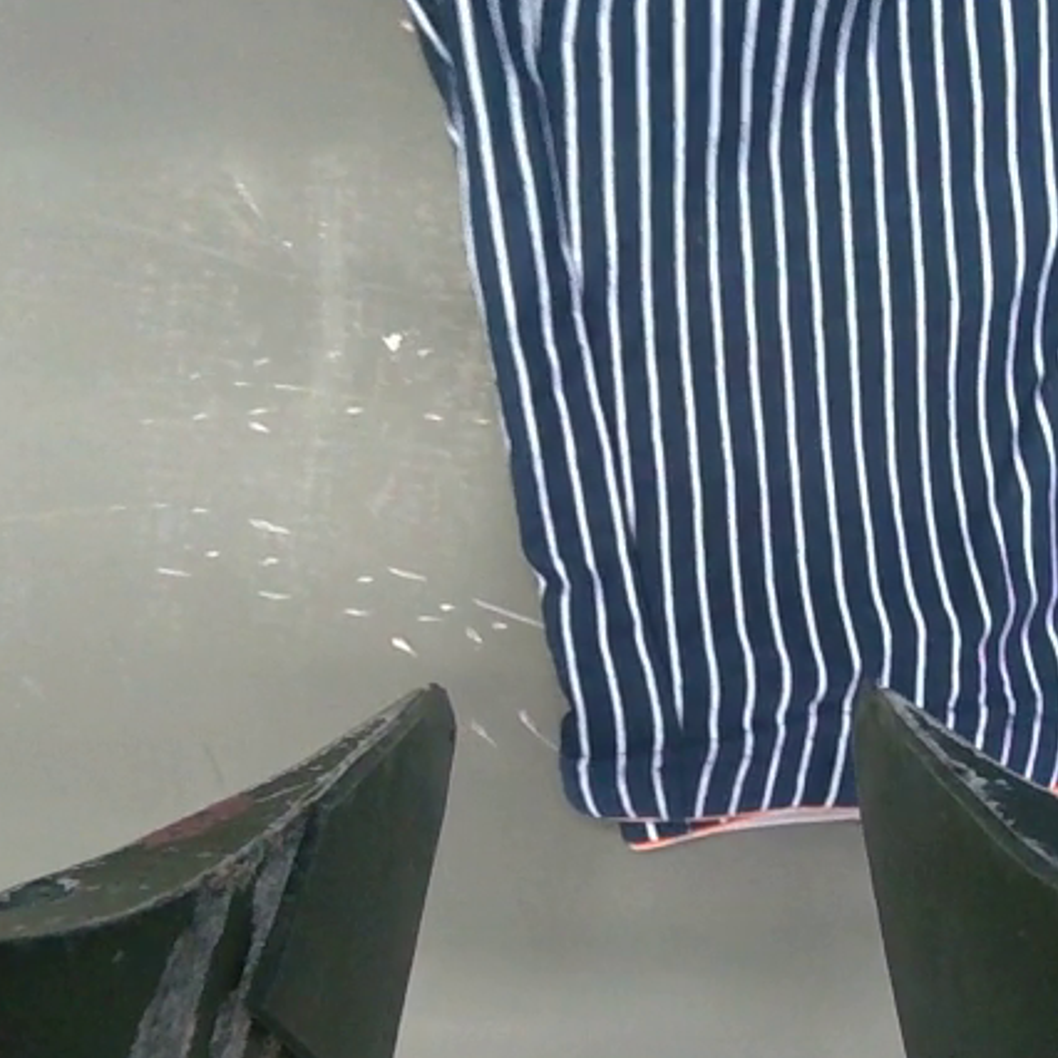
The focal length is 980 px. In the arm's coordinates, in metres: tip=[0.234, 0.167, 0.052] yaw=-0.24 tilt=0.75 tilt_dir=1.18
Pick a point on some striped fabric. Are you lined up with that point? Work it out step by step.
Striped fabric: pixel (927, 311)
Going straight down, the gripper lands at: (630, 672)
Error right in the picture: about 0.056 m
Error up in the picture: about 0.066 m
Picture right, in the arm's axes = (cos(yaw), sin(yaw)) = (cos(-0.24), sin(-0.24)) = (0.971, -0.238)
Picture up, in the arm's axes = (-sin(yaw), cos(yaw)) = (0.238, 0.971)
Move = error right * picture right + error up * picture up = 0.056 * (0.971, -0.238) + 0.066 * (0.238, 0.971) = (0.070, 0.051) m
Target = tip + move = (0.234, 0.167) + (0.070, 0.051) = (0.304, 0.218) m
Length of the move = sqrt(0.070^2 + 0.051^2) = 0.087 m
Lined up (within 0.02 m)? 0.087 >= 0.02, so no
